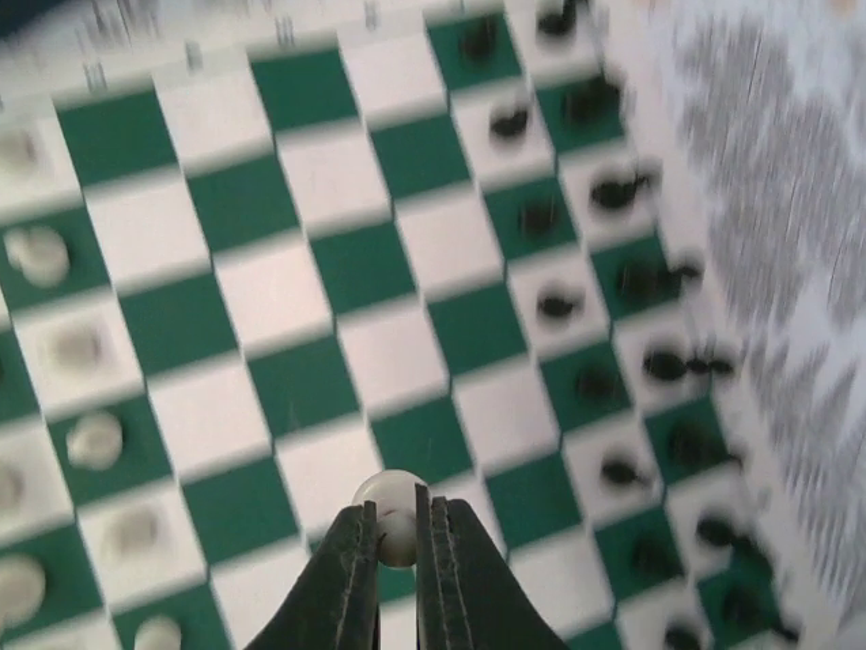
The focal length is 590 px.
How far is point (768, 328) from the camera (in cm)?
26.2
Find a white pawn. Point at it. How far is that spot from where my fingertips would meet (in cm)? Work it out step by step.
Where the fingertips would meet: pixel (407, 536), depth ~ 9.5 cm
White pawn: pixel (34, 245), depth ~ 21.0 cm
Forward = object depth - fingertip depth = 21.0 - 9.5 = 11.5 cm
Right of the fingertips ~ -13.3 cm
Down from the fingertips ~ -6.4 cm
Straight-line distance = sqrt(forward**2 + right**2 + down**2) = sqrt(11.5**2 + (-13.3)**2 + (-6.4)**2) = 18.7 cm
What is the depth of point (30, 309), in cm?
21.1
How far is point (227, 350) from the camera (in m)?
0.222
